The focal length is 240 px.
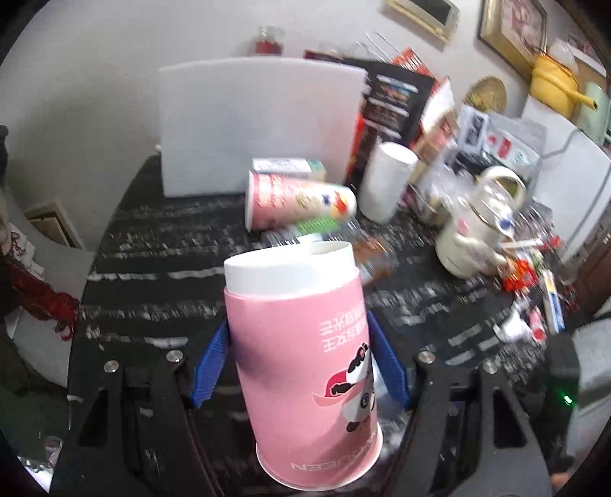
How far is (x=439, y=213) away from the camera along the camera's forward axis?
1.286 ft

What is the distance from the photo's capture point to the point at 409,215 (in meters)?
0.455

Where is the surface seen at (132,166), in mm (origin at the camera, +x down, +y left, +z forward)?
(-223, 483, 515)

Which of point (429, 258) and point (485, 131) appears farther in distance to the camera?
point (485, 131)

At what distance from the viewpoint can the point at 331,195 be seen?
34.8 cm

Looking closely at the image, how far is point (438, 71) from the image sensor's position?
0.475 meters

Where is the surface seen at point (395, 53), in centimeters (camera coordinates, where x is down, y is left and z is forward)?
(-50.1, -24.8, 42.4)

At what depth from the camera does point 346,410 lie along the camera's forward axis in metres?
0.087

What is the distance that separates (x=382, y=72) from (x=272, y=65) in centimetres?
23.5

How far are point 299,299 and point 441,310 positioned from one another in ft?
1.051

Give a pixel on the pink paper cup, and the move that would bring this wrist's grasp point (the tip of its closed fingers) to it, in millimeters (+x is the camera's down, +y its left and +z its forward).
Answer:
(302, 363), offset (11, -1, -48)

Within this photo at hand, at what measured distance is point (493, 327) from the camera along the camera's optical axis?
28.7cm

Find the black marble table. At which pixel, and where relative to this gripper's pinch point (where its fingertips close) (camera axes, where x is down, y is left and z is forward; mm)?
(152, 305), offset (45, 193, 123)

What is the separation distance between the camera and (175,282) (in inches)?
11.13

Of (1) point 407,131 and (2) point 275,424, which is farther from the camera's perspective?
(1) point 407,131

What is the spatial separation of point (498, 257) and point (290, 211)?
1.095ft

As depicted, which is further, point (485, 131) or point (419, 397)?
point (485, 131)

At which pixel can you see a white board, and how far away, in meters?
(260, 122), 0.349 meters

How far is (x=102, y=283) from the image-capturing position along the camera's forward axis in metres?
0.253

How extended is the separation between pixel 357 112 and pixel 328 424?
0.413 m
